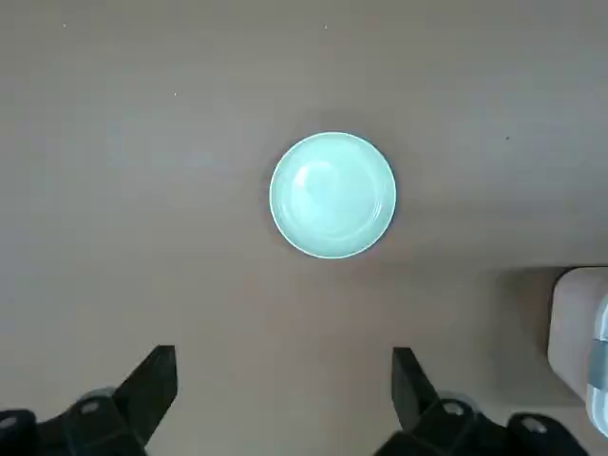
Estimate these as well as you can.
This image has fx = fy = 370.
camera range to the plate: 59.7cm.
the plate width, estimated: 20.2cm.
